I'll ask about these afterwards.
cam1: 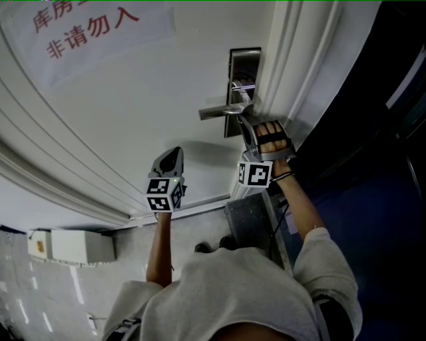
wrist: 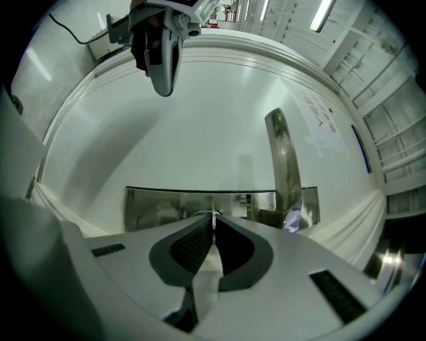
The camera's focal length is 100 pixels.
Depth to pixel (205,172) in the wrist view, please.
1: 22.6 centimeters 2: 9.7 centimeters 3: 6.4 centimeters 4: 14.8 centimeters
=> 4
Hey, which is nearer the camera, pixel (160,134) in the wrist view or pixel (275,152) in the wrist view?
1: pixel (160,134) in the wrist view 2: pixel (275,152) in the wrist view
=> 2
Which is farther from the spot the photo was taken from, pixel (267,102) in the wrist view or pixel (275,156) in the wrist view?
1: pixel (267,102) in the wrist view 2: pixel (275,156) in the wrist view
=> 1
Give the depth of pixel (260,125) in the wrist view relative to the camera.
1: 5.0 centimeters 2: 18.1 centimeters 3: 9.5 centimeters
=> 2
